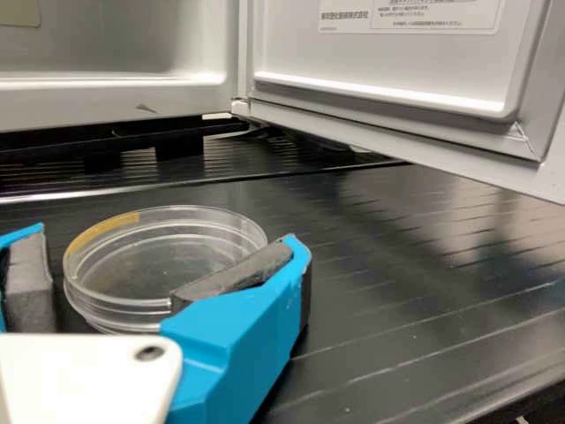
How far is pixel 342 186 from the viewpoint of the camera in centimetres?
34.8

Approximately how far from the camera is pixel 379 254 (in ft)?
0.778

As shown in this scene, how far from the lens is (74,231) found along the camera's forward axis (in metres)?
0.246

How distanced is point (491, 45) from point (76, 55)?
1.772 feet

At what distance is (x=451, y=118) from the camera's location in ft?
0.822

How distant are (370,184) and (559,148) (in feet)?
0.529

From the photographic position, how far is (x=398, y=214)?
11.66 inches

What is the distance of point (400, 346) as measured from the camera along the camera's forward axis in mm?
165

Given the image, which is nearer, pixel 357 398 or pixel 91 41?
pixel 357 398

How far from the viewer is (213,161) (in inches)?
16.02

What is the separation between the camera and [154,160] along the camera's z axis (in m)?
0.394

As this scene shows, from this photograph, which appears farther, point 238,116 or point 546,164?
point 238,116

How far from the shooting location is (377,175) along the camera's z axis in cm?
38.4

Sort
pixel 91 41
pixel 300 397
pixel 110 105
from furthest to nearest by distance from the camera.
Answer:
pixel 91 41
pixel 110 105
pixel 300 397

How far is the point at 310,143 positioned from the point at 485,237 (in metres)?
0.244

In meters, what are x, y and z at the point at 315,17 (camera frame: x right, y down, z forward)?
(0.030, -0.158, 0.329)

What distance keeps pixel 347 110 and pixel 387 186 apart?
0.079 metres

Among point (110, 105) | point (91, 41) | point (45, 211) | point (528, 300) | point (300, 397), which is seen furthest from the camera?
point (91, 41)

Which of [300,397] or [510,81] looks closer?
[300,397]

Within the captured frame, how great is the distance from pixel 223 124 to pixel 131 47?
0.206 meters

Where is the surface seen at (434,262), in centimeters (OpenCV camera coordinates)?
(9.0, 3.1, 23.2)

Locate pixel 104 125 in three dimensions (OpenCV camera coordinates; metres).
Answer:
(-0.153, -0.073, 0.349)

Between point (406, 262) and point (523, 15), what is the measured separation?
145mm
